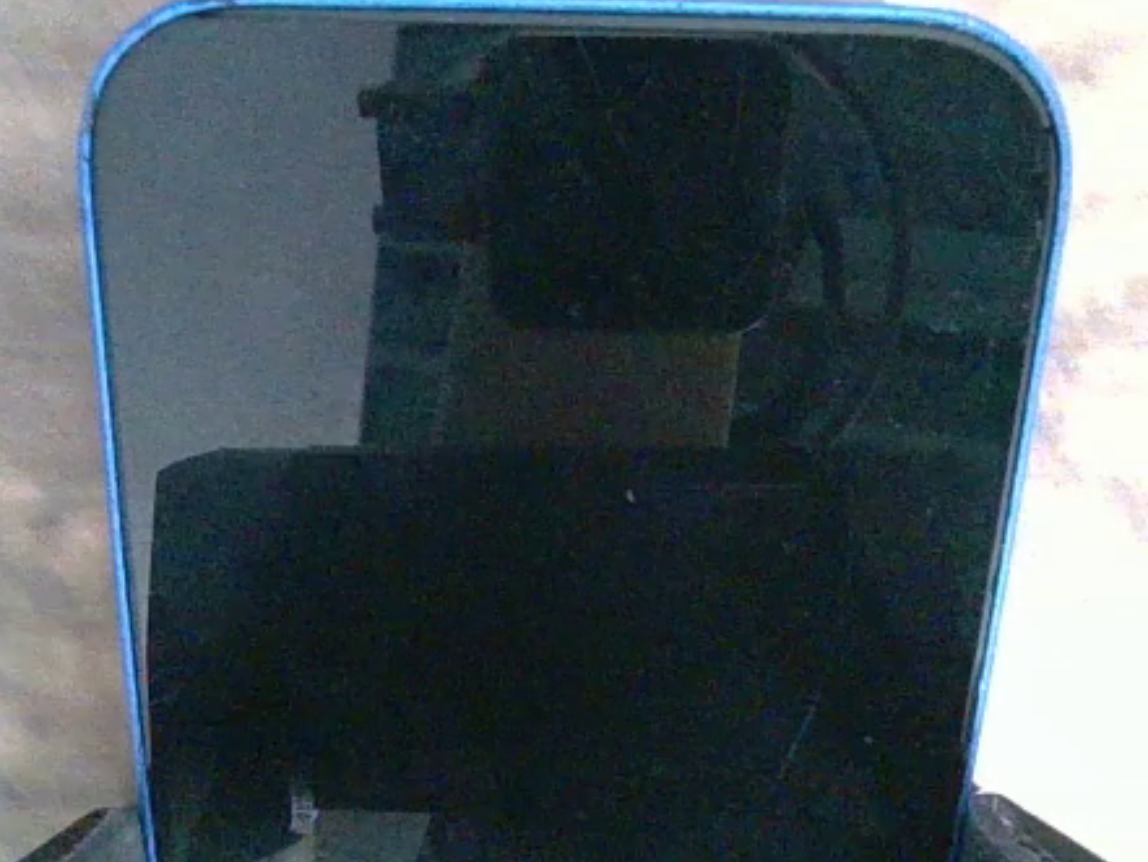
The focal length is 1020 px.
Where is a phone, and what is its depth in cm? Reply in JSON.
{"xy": [568, 352], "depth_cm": 7.5}
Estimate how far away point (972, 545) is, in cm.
7.9
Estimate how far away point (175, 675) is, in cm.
8.2
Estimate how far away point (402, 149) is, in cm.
7.1
